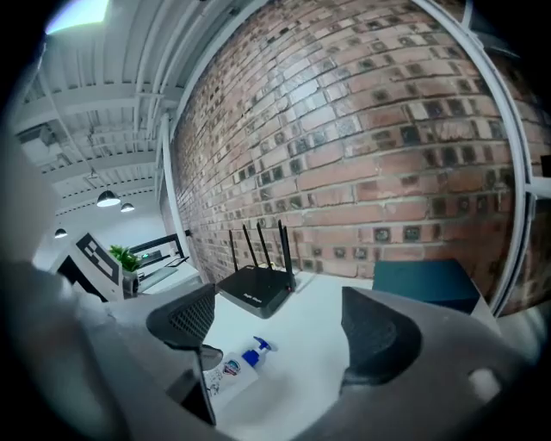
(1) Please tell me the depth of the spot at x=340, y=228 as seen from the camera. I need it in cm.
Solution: Roughly 36.5 centimeters
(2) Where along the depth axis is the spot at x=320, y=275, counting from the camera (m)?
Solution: Roughly 0.434 meters
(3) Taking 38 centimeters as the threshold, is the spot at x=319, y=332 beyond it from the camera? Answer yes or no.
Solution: No
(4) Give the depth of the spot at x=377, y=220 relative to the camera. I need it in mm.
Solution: Roughly 293 millimeters
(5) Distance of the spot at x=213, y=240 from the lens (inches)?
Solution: Roughly 39.8 inches
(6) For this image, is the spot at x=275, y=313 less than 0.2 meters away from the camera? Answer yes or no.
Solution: No
